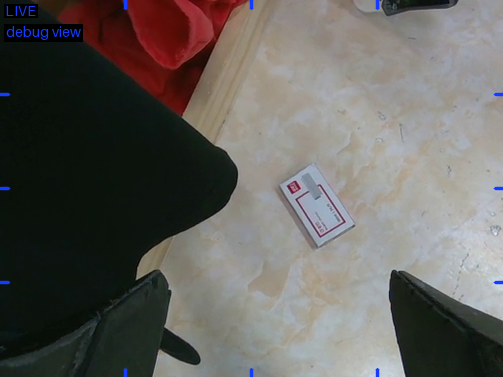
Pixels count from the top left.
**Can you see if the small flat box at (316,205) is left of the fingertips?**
no

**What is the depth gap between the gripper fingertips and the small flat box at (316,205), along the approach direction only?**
15.5 centimeters

